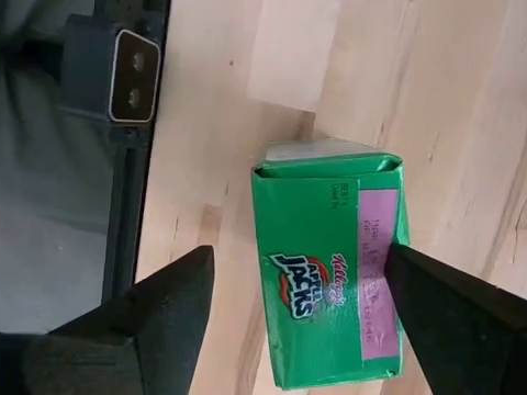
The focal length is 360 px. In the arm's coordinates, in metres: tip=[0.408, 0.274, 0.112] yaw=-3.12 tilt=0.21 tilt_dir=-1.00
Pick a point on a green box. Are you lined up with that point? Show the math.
Green box: at (332, 219)
Where the gripper would land: (306, 259)
Gap right in the picture ~ 0.007 m
Gap up in the picture ~ 0.013 m
Picture right, in the arm's axes = (cos(yaw), sin(yaw)) = (cos(-3.12), sin(-3.12)) = (-1.000, -0.022)
Picture up, in the arm's axes = (-sin(yaw), cos(yaw)) = (0.022, -1.000)
Move = gap right * picture right + gap up * picture up = 0.007 * (-1.000, -0.022) + 0.013 * (0.022, -1.000) = (-0.007, -0.013) m
New position = tip + move = (0.408, 0.274) + (-0.007, -0.013) = (0.401, 0.261) m
Length of the move = sqrt((-0.007)**2 + (-0.013)**2) = 0.015 m
Lined up (within 0.02 m)? 0.015 < 0.02, so yes
